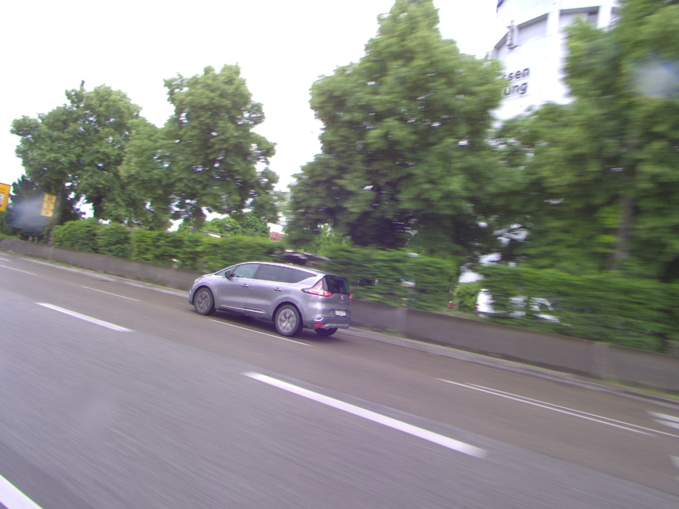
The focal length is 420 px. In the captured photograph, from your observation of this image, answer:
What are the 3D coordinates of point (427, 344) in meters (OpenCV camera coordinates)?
(2.47, 2.43, 11.66)

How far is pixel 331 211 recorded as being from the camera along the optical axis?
55.1 feet

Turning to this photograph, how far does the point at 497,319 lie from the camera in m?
12.0

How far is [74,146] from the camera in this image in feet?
80.0

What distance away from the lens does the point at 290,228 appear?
1710 centimetres

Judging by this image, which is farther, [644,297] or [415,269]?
[415,269]

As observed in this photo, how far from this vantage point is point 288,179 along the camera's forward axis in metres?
15.9

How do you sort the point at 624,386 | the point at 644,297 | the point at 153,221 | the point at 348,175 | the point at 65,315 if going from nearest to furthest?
the point at 65,315, the point at 624,386, the point at 644,297, the point at 348,175, the point at 153,221

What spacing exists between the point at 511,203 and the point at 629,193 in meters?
3.48

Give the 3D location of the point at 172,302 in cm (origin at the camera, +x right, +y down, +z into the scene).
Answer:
(-539, 150, 1343)

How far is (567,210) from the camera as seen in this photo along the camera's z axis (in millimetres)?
12336

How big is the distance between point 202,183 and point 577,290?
1645 centimetres

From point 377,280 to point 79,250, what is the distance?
1694 centimetres

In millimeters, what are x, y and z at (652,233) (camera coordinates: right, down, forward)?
(7929, -522, 10745)

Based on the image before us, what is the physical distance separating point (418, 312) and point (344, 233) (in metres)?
4.80

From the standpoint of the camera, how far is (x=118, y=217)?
973 inches

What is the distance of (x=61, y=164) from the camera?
2319 cm

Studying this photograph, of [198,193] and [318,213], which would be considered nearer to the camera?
[318,213]

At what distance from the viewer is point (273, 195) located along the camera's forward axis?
886 inches

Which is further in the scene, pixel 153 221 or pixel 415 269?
pixel 153 221

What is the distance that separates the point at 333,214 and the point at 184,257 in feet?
22.6

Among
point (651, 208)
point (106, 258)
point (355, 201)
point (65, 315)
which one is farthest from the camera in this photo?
point (106, 258)

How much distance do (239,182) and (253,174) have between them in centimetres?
223
